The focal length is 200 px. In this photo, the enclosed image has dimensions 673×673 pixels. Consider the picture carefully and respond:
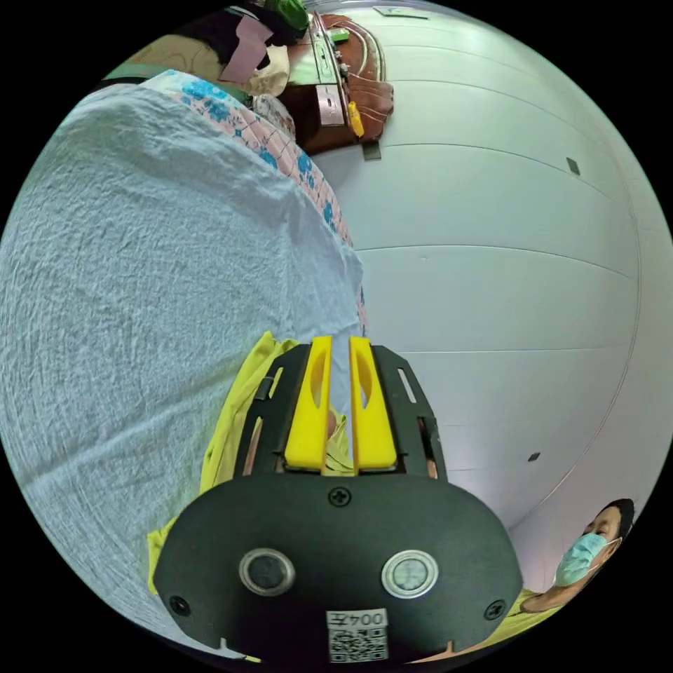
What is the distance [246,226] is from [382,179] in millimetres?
1268

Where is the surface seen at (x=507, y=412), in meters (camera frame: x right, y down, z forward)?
(1.538, 0.640, 1.337)

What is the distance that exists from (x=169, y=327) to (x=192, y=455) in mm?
158

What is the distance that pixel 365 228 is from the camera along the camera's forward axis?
1.210 m

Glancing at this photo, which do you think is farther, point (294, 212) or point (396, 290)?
point (396, 290)

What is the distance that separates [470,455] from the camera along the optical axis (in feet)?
5.322

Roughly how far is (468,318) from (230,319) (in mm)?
1445

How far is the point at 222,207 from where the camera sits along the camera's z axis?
0.723 feet

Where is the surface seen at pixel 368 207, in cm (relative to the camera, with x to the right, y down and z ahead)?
(19.9, -91.2, 114.9)

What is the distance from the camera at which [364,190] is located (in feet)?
3.639

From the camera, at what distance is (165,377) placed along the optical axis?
0.164 m

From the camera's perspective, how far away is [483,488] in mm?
1759

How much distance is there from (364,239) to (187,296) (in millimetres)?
1282

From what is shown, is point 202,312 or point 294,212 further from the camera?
point 294,212

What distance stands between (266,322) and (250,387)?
0.126 meters

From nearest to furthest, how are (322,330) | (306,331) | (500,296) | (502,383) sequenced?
(306,331) → (322,330) → (500,296) → (502,383)

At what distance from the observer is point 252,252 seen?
0.298 m

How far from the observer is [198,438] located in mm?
197

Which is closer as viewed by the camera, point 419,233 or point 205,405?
point 205,405

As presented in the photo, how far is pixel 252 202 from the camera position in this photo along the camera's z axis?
0.270 metres

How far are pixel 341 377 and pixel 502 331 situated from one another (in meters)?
1.264

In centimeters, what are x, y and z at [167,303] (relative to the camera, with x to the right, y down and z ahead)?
(-19.0, -4.2, 16.8)

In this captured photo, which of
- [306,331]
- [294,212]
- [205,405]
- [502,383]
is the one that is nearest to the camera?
[205,405]
